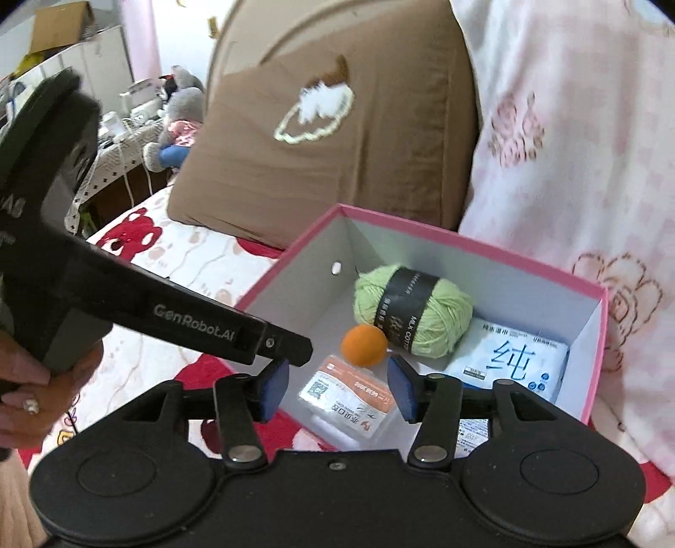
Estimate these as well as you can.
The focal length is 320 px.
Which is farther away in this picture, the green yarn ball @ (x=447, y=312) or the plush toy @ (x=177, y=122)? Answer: It would be the plush toy.
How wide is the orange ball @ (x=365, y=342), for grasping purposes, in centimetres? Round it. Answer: I'd put it at 4 cm.
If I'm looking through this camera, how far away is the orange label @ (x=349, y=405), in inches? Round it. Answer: It's roughly 10 in from the lens.
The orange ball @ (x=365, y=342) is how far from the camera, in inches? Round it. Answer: The orange ball @ (x=365, y=342) sits about 11 in away.
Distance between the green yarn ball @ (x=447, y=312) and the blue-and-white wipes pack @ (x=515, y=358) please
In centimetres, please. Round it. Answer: It's about 8 cm.
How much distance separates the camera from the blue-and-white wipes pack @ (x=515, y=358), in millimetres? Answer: 254 mm.
